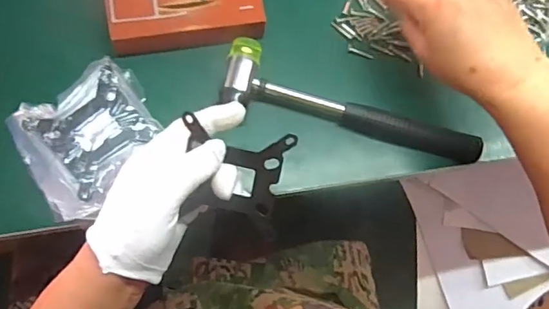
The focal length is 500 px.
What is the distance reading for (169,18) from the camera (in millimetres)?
442

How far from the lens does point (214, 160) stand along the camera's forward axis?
14.14 inches

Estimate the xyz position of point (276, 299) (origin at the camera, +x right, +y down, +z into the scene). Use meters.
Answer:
(0.001, 0.106, 0.364)

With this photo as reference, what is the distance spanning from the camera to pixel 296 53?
18.60 inches

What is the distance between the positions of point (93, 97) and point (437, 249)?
28.01 inches

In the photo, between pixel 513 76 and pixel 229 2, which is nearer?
pixel 513 76

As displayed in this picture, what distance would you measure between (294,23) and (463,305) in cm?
68.9

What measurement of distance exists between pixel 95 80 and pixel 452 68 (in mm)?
297

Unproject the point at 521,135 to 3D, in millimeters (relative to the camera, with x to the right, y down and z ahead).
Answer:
(189, -15, 380)

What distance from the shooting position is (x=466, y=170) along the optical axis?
2.920ft

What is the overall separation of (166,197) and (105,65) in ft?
0.520

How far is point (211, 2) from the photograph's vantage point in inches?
17.77

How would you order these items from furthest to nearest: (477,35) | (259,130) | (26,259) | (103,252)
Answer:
(26,259), (259,130), (477,35), (103,252)

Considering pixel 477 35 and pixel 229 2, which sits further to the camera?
pixel 229 2

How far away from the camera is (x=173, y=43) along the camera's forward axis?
1.444 feet

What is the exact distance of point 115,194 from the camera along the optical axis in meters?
0.356

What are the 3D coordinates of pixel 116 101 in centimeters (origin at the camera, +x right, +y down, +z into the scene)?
(-13.6, -4.6, 42.7)

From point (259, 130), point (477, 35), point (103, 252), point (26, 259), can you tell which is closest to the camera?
point (103, 252)

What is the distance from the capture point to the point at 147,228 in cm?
33.3

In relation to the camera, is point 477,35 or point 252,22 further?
point 252,22

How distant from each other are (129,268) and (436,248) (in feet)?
2.325

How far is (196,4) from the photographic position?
0.449m

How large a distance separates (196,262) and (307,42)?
26.3cm
